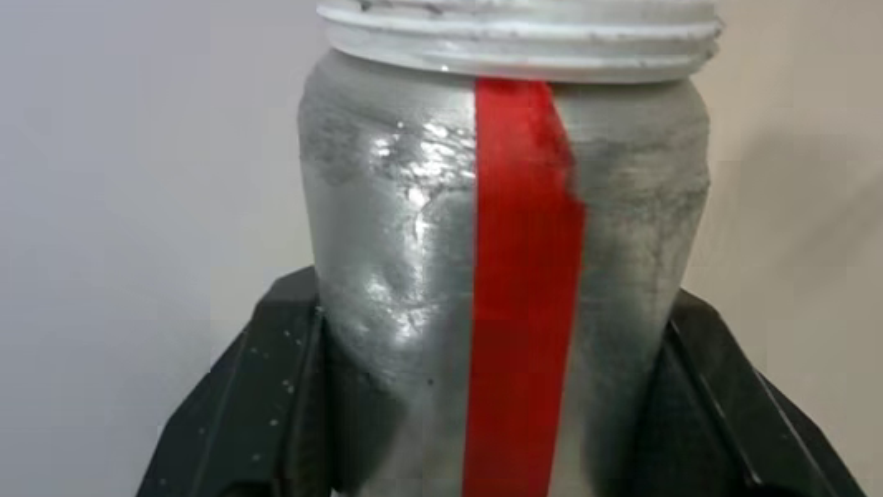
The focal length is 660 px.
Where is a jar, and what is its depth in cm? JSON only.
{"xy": [507, 292], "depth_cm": 6.0}
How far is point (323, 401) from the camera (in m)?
0.075
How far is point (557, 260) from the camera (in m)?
0.059
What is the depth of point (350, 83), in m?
0.066
